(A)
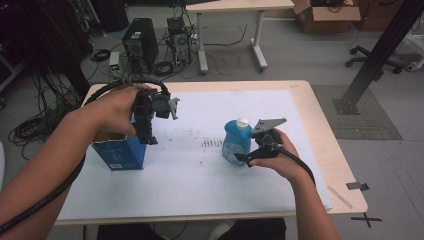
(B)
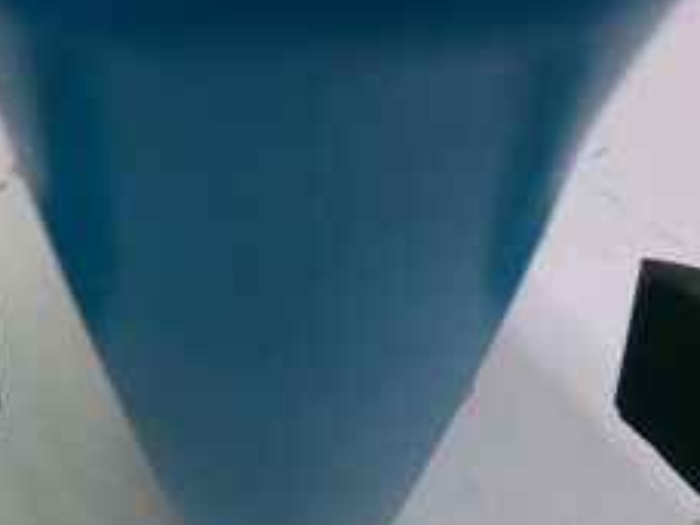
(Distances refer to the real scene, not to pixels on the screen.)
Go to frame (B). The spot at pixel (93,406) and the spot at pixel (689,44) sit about 24 centimetres from each other.
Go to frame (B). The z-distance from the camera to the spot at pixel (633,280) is 20 centimetres.
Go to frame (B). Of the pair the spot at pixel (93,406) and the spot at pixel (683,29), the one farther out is the spot at pixel (683,29).
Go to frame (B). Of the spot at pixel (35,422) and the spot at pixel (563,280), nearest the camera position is the spot at pixel (35,422).
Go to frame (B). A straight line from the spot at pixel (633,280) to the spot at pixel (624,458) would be 5 centimetres long.
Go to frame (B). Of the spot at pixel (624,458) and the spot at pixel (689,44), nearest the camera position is the spot at pixel (624,458).
